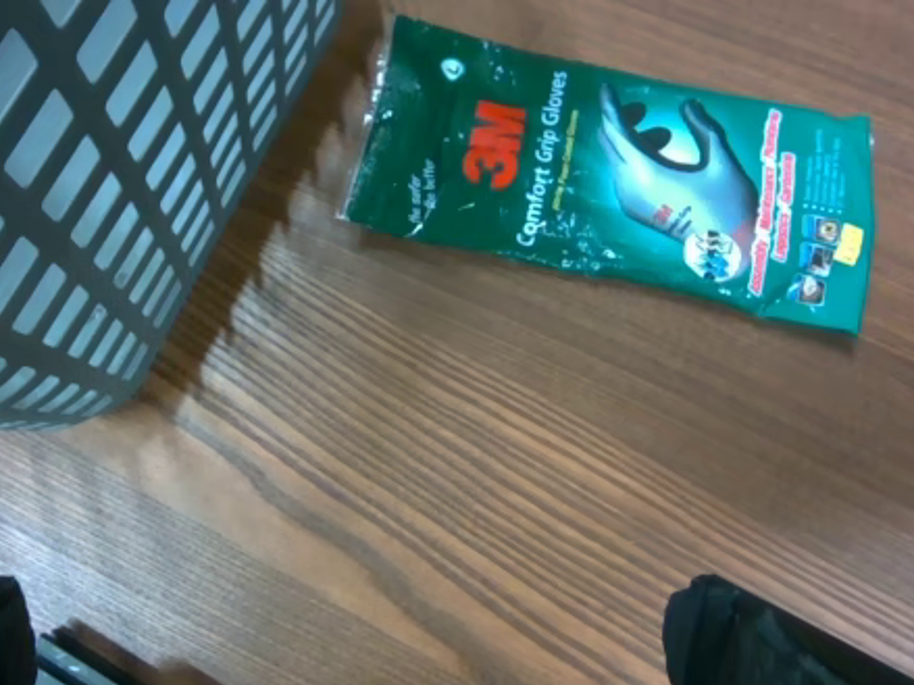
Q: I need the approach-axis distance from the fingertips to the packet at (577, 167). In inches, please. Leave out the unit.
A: 12.9
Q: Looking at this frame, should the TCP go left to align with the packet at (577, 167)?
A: No.
